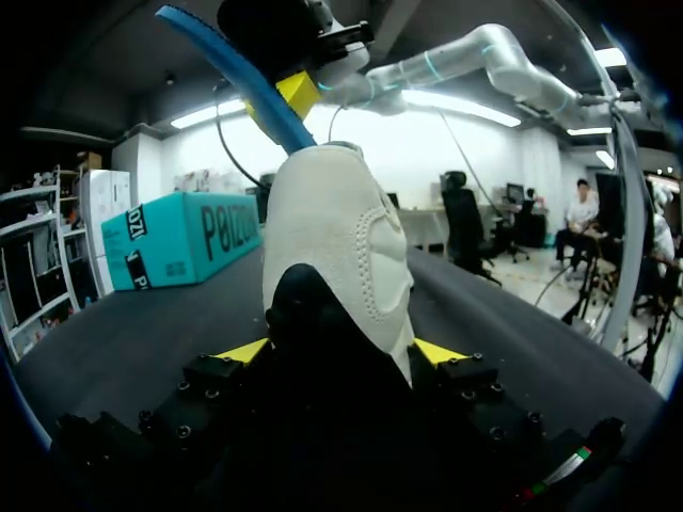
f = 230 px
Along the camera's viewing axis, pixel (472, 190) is 1.57 m out.
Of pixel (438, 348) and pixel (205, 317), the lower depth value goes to pixel (438, 348).
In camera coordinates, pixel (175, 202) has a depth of 0.28 m.
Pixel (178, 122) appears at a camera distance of 2.16 m.
